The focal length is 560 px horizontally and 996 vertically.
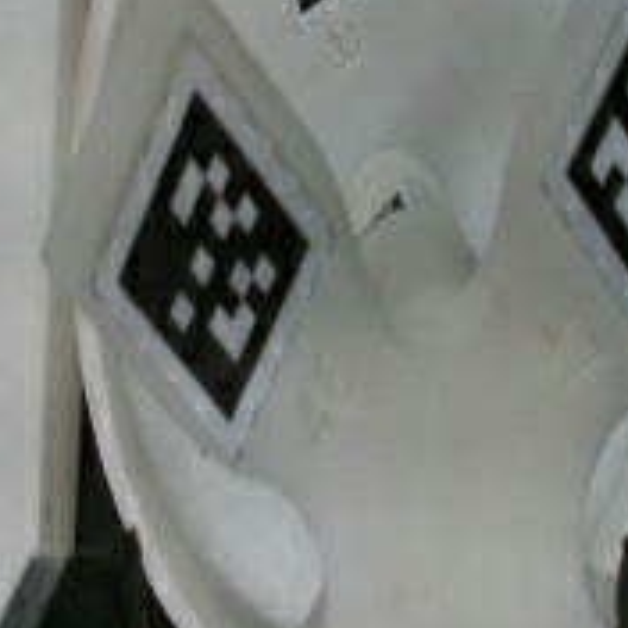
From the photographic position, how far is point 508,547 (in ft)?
0.28

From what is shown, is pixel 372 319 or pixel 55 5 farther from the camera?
pixel 55 5

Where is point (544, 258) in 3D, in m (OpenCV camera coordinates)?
(0.032, -0.004, 0.077)

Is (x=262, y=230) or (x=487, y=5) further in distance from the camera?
(x=487, y=5)

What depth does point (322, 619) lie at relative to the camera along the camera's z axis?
90mm

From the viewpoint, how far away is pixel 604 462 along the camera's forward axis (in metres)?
0.20

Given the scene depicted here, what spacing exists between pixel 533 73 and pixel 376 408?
0.410ft

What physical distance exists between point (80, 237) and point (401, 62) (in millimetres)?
122

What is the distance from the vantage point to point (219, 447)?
8.5 centimetres

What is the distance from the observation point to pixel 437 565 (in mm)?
86

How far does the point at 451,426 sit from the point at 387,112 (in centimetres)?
11.0

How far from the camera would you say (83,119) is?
0.17 m

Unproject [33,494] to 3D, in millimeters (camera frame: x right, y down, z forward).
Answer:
(-87, 32, 183)

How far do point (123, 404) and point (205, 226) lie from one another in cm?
13.0

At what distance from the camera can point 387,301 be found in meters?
0.08

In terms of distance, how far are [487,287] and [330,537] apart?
0.103ft

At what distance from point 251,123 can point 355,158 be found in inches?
4.37

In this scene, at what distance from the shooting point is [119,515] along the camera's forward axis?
0.21 metres

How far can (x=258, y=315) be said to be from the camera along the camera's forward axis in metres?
0.08

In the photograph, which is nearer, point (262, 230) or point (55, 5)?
point (262, 230)

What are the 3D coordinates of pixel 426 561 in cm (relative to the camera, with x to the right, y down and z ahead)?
(1.7, 2.1, 8.6)
